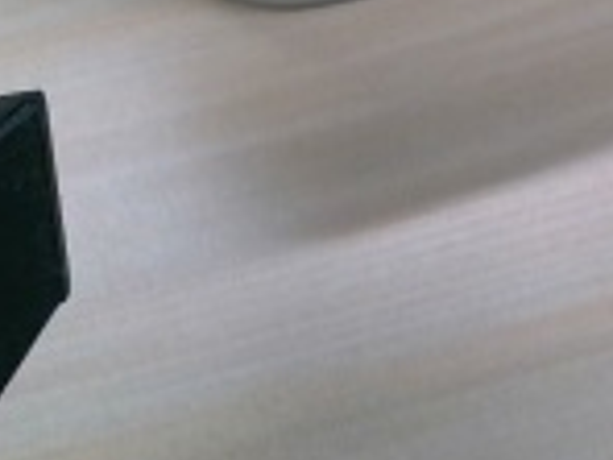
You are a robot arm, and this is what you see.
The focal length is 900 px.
The spot at pixel (544, 358): more than 300 mm from the lens or not? (yes/no)
No
How far is the spot at pixel (126, 217) from where the picture was taken in millimetres?
183 mm
What's the camera depth reading for the spot at pixel (267, 354) in millimetres?
172 mm
